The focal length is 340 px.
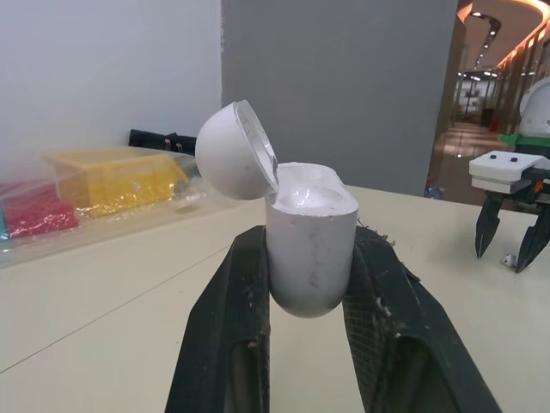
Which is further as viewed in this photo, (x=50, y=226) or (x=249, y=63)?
(x=249, y=63)

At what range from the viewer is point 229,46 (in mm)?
866

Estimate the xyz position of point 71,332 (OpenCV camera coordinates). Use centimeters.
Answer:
(-15.5, 9.5, 25.4)

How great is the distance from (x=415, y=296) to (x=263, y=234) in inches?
1.45

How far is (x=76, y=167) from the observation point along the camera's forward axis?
17.74 inches

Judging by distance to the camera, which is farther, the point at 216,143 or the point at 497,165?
the point at 497,165

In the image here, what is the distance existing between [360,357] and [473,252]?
0.393 m

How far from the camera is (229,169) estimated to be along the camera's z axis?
0.242ft

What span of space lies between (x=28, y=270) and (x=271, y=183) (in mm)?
373

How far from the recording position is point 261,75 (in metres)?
0.852

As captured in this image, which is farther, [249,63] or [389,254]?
[249,63]

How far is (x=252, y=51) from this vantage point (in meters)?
0.846

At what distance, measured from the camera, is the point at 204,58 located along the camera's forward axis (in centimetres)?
84.7

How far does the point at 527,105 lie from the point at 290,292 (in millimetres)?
419

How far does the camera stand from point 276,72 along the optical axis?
32.99 inches

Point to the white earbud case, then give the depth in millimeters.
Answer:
(309, 257), 71 millimeters

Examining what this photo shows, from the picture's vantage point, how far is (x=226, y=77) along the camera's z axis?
888 millimetres

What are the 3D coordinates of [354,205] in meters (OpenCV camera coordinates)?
(0.017, 0.000, 0.073)
